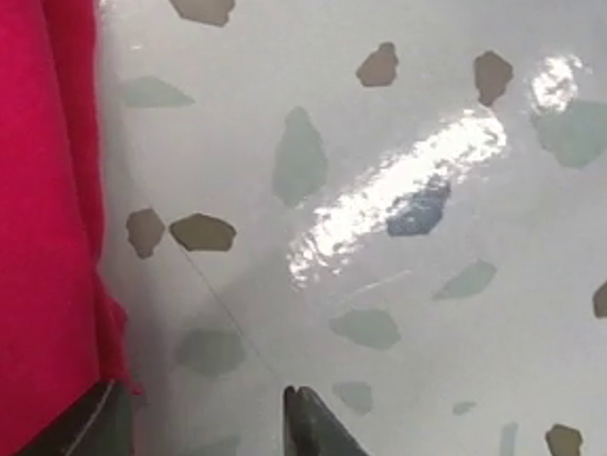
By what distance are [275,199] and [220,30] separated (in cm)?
3.7

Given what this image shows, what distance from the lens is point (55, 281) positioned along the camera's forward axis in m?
0.159

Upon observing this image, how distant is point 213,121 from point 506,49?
0.064m

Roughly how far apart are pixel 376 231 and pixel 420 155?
0.062 feet

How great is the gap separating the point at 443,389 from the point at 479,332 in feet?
0.051

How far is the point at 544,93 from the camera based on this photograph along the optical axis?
0.599ft

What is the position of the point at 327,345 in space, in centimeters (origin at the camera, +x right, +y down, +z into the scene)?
(0.5, 2.7, 18.6)

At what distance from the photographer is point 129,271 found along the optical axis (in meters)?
0.177

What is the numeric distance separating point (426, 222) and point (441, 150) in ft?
0.052

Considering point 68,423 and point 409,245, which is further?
point 409,245

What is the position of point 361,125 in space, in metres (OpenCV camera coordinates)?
(0.012, -0.022, 0.178)

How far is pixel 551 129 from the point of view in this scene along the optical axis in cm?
18.4

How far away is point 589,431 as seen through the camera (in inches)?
7.77

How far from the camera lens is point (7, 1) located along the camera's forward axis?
150mm

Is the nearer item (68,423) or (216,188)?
(68,423)

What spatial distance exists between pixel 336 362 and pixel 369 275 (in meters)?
0.021

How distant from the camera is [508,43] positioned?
180mm

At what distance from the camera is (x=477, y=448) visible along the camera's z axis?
0.194 m

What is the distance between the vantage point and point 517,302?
190 mm

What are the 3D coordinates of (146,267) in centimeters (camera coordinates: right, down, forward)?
(-3.4, 0.9, 17.7)

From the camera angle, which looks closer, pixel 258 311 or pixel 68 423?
pixel 68 423
